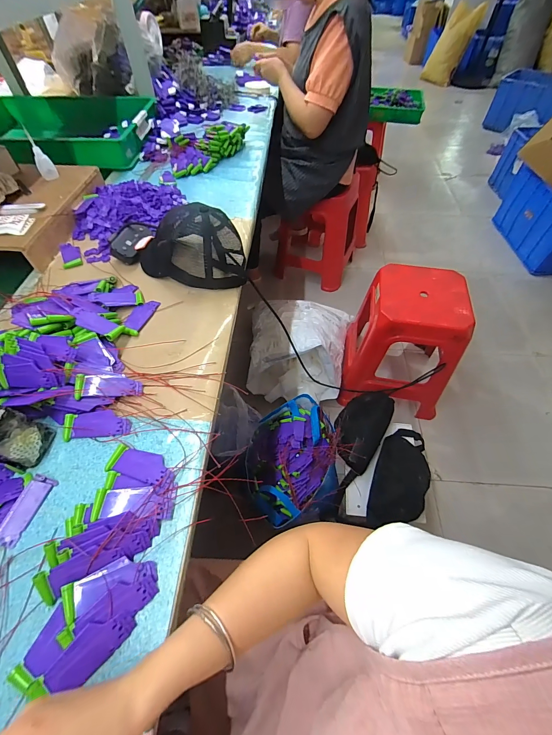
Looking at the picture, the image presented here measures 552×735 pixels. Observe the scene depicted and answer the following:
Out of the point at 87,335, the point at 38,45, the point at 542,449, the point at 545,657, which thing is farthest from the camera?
the point at 38,45

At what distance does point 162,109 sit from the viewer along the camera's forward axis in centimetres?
107.6

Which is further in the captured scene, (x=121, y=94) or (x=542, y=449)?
(x=542, y=449)

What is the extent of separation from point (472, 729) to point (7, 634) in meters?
0.418

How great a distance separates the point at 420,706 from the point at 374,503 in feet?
2.442

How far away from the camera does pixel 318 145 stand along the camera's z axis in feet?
3.712

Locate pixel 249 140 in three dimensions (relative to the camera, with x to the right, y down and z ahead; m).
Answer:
(-0.086, -0.749, 1.012)

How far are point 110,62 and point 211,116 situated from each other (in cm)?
34.0

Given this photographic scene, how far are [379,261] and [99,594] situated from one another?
1.965 meters

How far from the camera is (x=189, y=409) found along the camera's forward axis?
0.459 metres

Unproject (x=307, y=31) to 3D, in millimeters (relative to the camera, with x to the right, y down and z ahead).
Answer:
(108, -1132, 1033)

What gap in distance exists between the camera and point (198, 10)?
5.718 ft

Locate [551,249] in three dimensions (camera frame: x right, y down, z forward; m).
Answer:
(1.559, -0.668, 1.730)

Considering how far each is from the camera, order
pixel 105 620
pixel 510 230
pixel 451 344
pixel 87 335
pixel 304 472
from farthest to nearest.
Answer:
pixel 510 230 → pixel 451 344 → pixel 304 472 → pixel 87 335 → pixel 105 620

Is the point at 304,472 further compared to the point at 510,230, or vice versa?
the point at 510,230

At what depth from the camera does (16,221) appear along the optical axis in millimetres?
627

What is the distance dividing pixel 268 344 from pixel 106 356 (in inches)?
28.72

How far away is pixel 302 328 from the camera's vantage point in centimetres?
116.6

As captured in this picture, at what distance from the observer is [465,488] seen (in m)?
1.064

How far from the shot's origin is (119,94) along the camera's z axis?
1.071 meters

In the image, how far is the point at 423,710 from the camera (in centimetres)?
15.0

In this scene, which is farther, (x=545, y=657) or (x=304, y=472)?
(x=304, y=472)

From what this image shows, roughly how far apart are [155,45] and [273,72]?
16.73 inches
